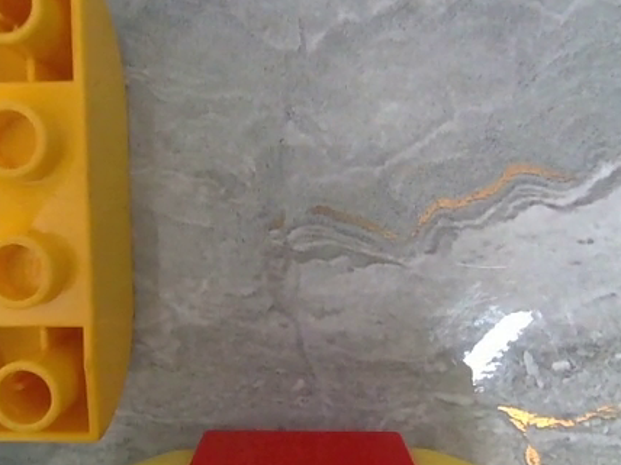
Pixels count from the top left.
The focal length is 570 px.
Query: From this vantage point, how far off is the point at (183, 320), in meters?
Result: Looks like 0.092 m.
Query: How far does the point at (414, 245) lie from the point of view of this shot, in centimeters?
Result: 9.3 cm or so.
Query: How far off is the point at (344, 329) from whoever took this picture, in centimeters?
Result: Its depth is about 9.3 cm.
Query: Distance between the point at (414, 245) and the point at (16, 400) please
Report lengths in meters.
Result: About 0.062 m.
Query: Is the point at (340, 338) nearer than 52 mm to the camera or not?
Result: no
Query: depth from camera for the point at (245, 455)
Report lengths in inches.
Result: I'd say 3.1 in.
